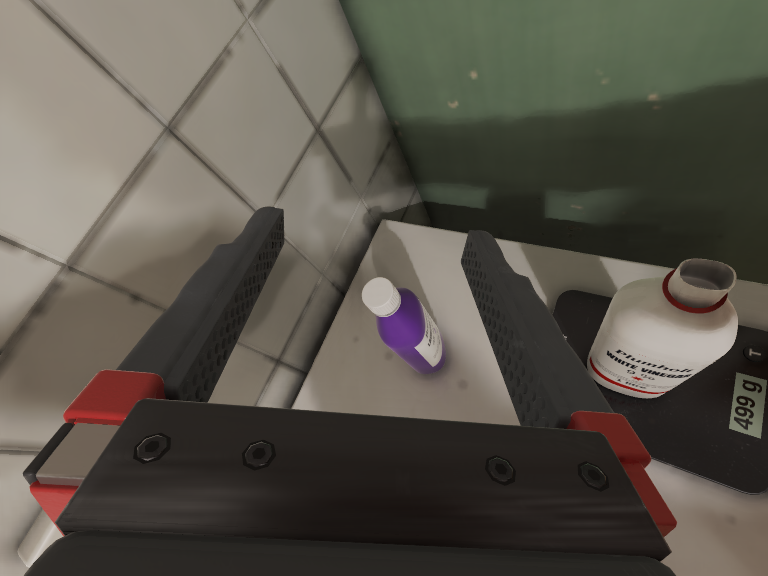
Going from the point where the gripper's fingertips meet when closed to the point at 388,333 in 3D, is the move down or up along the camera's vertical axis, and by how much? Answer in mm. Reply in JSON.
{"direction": "down", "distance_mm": 72}

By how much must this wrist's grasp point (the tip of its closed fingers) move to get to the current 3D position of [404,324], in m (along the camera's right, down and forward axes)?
(0.025, 0.062, 0.224)

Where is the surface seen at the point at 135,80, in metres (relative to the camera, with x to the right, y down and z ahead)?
(-0.211, -0.176, 0.315)

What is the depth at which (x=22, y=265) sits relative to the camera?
0.920ft

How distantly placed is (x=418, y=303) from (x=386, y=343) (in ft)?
0.189

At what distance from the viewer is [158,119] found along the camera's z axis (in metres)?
0.338

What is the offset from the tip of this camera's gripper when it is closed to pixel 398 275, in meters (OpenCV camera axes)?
(0.027, 0.003, 0.440)

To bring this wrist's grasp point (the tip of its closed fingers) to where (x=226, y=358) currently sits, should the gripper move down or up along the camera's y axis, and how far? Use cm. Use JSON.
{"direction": "down", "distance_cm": 4.3}

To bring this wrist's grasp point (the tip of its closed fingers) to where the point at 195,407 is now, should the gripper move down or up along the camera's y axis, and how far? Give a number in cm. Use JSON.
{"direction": "down", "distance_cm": 4.3}

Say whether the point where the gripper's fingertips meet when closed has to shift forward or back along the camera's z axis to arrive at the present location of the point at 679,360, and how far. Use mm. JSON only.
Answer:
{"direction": "forward", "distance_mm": 111}

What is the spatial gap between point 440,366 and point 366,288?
194 mm

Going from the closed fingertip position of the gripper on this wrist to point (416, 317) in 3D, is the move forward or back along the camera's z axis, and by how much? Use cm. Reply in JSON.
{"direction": "forward", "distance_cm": 23.7}

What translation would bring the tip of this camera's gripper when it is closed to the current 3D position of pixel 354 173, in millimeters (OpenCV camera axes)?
(-45, -164, 440)

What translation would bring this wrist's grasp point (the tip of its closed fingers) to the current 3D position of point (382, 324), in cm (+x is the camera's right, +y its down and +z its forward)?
(0.2, 6.2, 22.6)

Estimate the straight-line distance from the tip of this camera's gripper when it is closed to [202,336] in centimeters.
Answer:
9.4

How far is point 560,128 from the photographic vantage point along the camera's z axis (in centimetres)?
53.1

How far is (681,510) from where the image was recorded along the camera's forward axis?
0.371m

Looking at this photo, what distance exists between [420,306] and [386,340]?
56 mm

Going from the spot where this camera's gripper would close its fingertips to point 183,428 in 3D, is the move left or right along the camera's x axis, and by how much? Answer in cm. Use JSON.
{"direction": "left", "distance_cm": 2.7}

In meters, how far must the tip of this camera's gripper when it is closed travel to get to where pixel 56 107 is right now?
0.287
